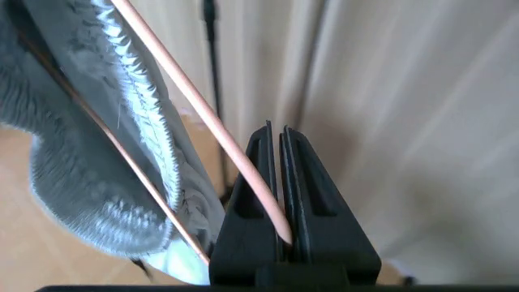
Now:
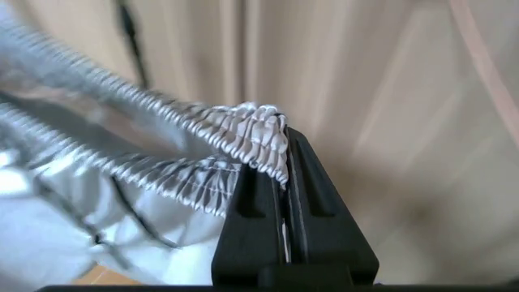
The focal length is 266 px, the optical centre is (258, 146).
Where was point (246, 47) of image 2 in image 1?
[315, 39]
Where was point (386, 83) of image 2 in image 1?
[463, 88]
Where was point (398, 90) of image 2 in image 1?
[474, 96]
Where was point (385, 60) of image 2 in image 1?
[467, 65]
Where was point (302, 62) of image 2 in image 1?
[374, 59]
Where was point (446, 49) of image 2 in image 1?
out of view
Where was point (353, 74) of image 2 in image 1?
[426, 75]
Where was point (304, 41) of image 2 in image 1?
[380, 39]
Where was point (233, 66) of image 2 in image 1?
[298, 56]
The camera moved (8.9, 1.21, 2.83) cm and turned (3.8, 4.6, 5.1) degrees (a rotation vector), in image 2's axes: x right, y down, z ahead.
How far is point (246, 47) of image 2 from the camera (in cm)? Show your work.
In image 1: (315, 39)
Lens distortion: small
Without the rotation = (315, 39) rotated by (-3.8, -4.6, -5.1) degrees = (283, 57)
Disparity in x = 283 - 246 = 37 px
Pixels from centre = 283 - 258 = 25 px
Depth = (focal length * move right - pixels from centre * move ahead) / disparity = (266 * 8.9 - 25 * 2.83) / 37 = (2367.4 - 70.75) / 37 = 2296.65 / 37 = 62.1 cm
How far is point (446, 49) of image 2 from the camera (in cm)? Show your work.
In image 1: out of view, so can't triangulate
Estimated depth ≈ 43.3 cm
